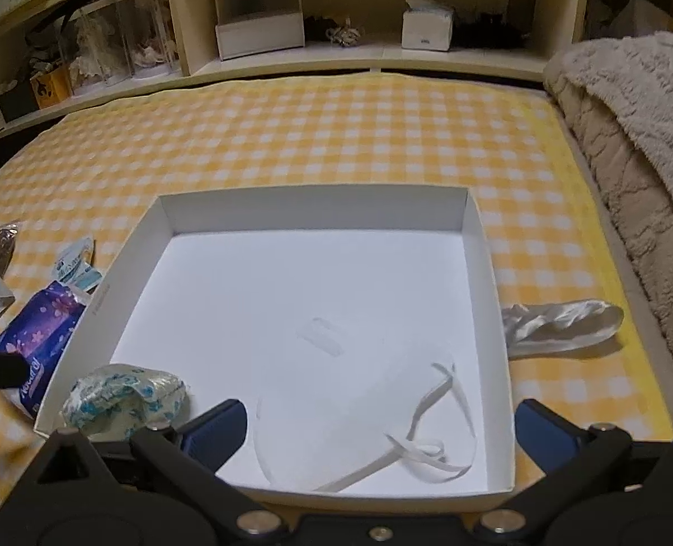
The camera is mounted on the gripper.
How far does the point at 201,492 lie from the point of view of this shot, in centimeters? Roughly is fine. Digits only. 6
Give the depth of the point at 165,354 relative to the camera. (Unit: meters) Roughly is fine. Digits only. 0.32
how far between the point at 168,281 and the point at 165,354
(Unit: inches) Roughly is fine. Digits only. 3
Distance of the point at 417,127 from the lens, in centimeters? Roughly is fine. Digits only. 53
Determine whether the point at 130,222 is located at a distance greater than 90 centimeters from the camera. No
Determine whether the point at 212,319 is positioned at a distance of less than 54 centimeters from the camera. Yes
